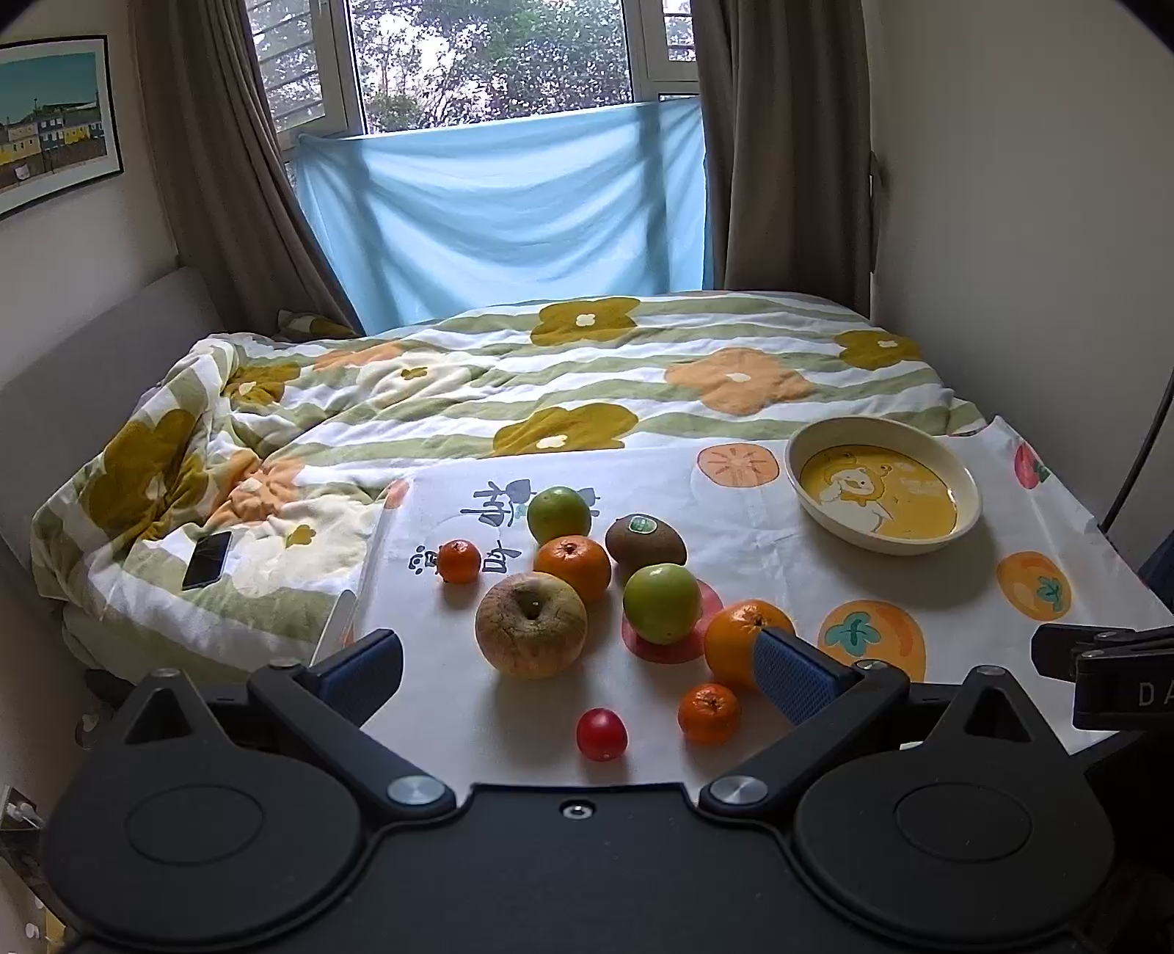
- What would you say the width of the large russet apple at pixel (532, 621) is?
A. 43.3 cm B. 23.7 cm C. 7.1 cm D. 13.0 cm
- C.
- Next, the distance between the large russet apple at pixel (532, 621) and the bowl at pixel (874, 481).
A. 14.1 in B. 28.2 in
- A.
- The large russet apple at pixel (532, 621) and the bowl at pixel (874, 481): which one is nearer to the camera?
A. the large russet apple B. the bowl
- A.
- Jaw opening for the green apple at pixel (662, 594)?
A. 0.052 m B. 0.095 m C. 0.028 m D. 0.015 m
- A.
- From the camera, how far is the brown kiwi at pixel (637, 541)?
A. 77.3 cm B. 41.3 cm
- B.
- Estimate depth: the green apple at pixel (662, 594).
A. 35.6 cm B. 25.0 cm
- A.
